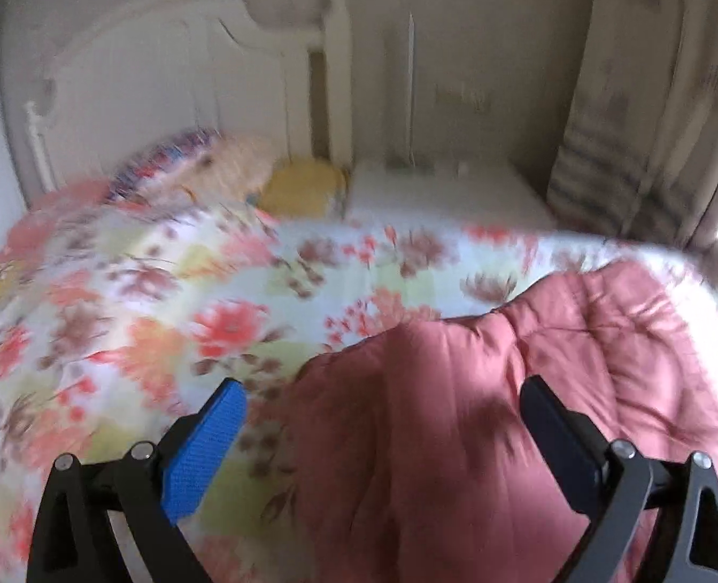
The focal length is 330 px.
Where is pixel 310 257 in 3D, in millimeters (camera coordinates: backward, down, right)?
(-365, -38, -55)

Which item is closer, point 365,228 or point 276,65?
point 365,228

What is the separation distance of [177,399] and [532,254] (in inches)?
16.14

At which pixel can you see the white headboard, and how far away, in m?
(169,70), 0.752 m

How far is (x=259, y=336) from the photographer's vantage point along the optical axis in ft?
0.938

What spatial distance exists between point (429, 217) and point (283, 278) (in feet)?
1.565

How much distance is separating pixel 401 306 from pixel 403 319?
1.6 centimetres

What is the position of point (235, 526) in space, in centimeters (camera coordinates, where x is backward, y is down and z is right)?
(-16.7, 15.5, -8.5)

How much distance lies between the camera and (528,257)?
359mm

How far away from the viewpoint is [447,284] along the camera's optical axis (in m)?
0.328

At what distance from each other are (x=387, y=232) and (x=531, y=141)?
0.848 meters

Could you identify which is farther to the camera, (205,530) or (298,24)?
(298,24)

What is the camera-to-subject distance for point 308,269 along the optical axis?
35.0cm

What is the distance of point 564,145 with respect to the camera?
0.704 metres

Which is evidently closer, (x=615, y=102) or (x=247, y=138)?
(x=615, y=102)

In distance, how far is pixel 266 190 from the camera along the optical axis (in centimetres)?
82.8

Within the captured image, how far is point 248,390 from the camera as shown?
24.6 centimetres

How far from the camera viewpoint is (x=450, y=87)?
820 millimetres
